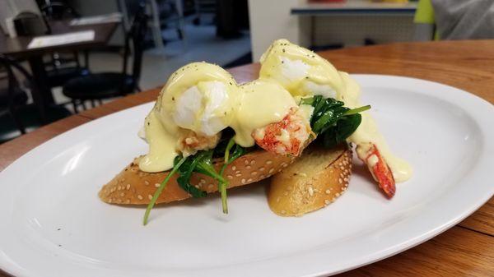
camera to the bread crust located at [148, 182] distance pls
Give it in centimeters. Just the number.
33.7
